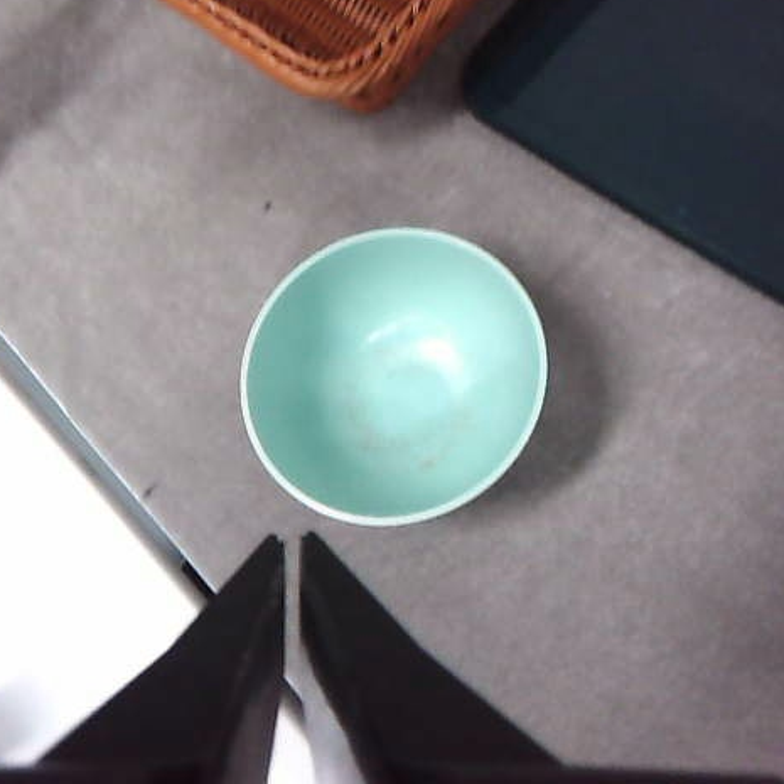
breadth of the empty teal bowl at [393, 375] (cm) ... 11.9
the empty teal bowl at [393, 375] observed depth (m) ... 0.352
